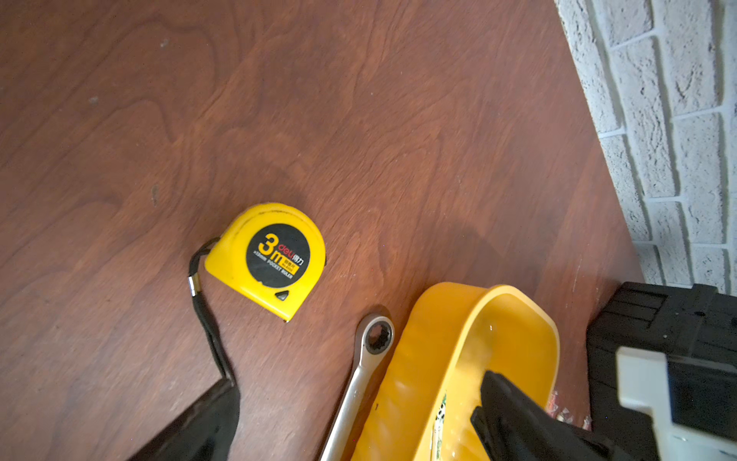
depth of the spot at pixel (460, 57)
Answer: 240 millimeters
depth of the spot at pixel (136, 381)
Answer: 138 millimeters
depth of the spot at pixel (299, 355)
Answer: 184 millimeters
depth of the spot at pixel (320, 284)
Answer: 187 millimeters
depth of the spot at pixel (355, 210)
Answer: 196 millimeters
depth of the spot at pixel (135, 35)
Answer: 127 millimeters
